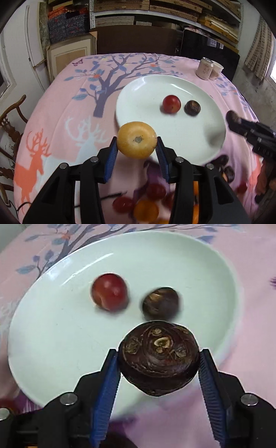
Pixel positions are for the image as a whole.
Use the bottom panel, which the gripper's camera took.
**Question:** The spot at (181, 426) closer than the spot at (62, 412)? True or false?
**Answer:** False.

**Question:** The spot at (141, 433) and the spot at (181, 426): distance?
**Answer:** About 1.3 in.

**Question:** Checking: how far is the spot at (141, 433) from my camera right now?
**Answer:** About 7.2 in.

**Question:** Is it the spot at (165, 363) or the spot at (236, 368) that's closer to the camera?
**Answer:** The spot at (165, 363).

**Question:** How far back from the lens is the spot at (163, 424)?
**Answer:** About 7.2 in.

